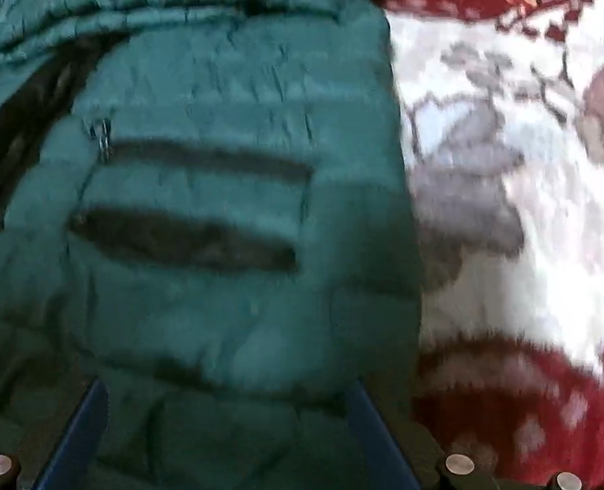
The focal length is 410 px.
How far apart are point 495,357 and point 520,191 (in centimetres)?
9.5

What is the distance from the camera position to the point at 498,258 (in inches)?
7.30

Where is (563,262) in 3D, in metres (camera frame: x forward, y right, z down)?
(0.184, 0.139, 0.006)

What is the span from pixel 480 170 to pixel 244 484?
19.4cm

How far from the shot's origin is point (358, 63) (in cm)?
21.4

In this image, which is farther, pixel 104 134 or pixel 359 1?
pixel 359 1

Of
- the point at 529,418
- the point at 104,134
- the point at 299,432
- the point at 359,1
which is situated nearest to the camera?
the point at 299,432

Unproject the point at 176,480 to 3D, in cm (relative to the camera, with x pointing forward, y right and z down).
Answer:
(12.7, -4.3, 8.7)

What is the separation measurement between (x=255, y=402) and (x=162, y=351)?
0.04 m

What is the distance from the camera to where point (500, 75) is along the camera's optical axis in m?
0.27

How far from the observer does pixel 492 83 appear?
10.37 inches

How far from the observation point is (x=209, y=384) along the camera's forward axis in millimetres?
139

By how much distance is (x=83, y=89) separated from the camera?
0.23 m

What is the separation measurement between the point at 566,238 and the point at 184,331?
0.20 meters

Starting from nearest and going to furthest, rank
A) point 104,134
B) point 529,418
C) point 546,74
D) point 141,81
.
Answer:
point 529,418, point 104,134, point 141,81, point 546,74

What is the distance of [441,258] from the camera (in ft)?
0.61

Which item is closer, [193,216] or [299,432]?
[299,432]

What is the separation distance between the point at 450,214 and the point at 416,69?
12.7 cm

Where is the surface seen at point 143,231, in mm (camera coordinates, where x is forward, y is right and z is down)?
(169, -69, -6)

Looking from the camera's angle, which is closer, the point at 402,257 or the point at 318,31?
the point at 402,257

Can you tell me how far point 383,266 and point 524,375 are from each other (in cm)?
8.7

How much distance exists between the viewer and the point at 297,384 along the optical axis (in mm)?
136

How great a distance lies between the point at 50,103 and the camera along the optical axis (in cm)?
23.1
